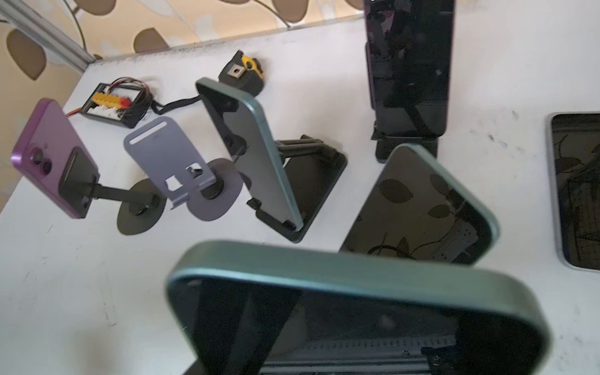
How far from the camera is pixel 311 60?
430mm

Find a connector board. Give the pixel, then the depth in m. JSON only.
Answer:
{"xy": [116, 108], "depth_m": 0.543}

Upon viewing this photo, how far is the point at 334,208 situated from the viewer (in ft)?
1.041

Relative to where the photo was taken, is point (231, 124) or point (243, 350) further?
point (231, 124)

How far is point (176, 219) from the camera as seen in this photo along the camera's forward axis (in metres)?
0.409

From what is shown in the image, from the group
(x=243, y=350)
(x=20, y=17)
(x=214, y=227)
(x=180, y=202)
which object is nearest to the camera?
(x=243, y=350)

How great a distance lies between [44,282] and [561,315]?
62.7cm

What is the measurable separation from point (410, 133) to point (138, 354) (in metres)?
0.380

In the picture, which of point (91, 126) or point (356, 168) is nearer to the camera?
point (356, 168)

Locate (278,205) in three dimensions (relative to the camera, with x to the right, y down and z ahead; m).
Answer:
(-0.018, 0.017, 0.279)

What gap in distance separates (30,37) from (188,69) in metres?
0.379

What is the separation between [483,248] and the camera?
4.74 inches

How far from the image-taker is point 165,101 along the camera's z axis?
53.1 cm

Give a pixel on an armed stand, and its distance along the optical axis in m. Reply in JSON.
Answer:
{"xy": [141, 213], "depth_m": 0.433}

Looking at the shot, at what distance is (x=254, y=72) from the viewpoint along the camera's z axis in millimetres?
425

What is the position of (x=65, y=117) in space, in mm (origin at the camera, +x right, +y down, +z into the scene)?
(-240, -69, 336)

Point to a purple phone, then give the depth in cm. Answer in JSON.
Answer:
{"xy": [54, 155], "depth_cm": 32.6}

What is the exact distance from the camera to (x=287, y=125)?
0.396 m

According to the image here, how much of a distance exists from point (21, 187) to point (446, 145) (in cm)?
71.8

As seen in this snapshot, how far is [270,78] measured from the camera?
1.473ft
